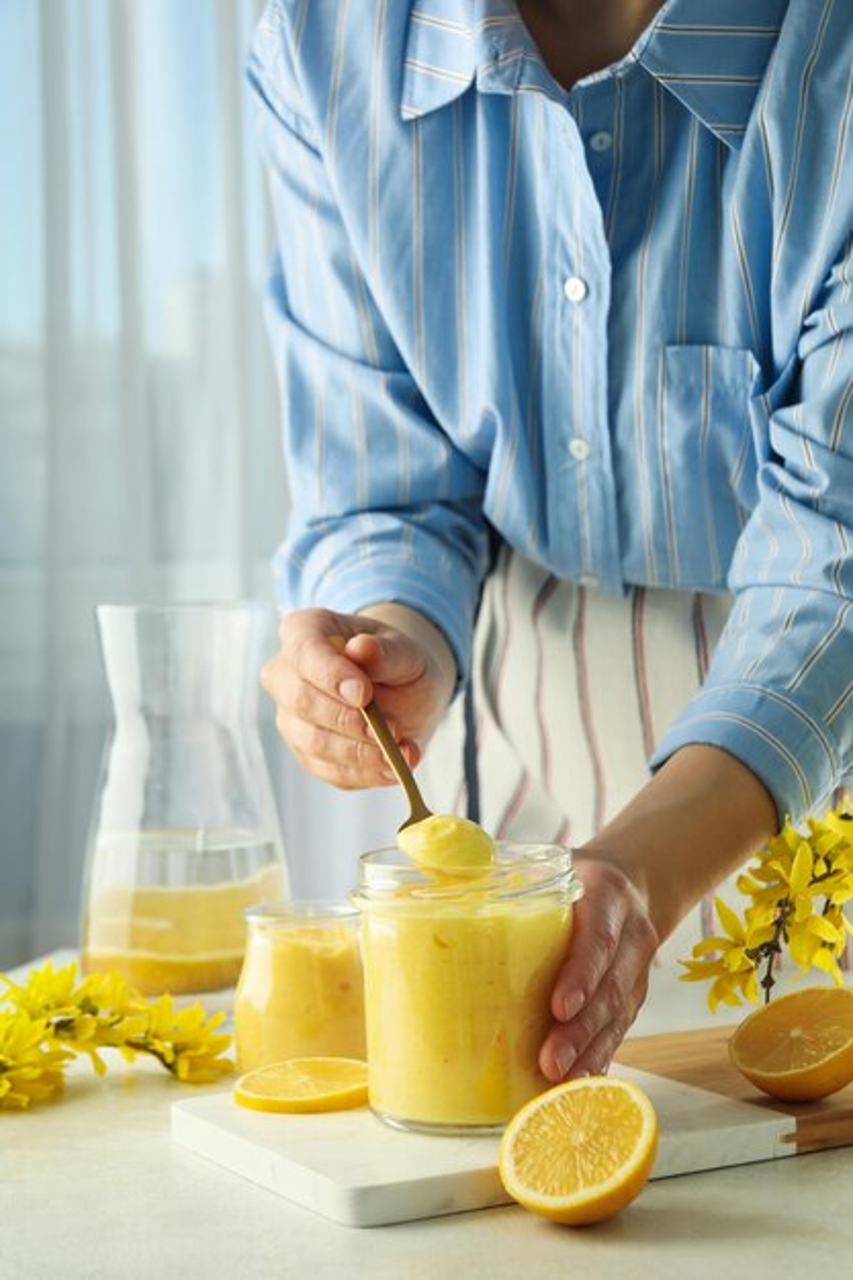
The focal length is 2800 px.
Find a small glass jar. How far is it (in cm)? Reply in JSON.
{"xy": [461, 984], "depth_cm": 113.6}
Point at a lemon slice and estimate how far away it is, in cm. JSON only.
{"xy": [579, 1150], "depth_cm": 107.5}
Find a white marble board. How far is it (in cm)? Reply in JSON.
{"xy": [442, 1164], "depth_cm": 109.6}
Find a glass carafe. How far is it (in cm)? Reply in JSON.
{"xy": [181, 798], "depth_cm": 148.3}
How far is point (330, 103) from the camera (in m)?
1.637
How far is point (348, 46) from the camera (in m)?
1.642
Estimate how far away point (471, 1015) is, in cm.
113.6
